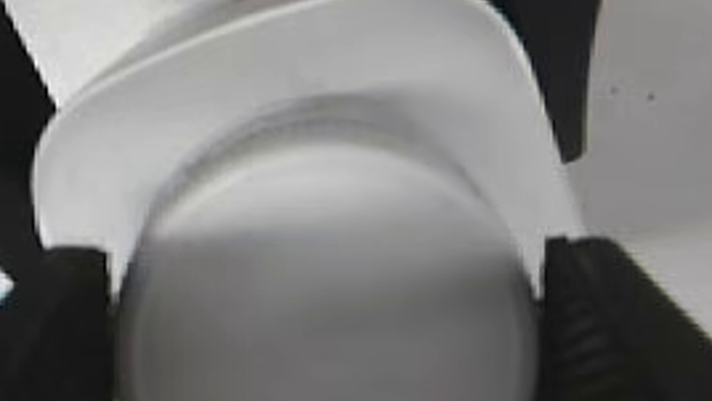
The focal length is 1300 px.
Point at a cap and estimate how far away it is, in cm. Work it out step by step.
Pixel: (320, 386)
Opposite edges: (120, 335), (532, 335)
Size in pixels = 532 - 120 = 412 px
True size ≈ 3.7 cm
Depth = focal length * true size / size in pixels = 1300 * 3.7 / 412 = 11.7 cm
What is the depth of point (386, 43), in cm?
14.7
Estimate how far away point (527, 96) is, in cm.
14.9
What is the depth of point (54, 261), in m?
0.112
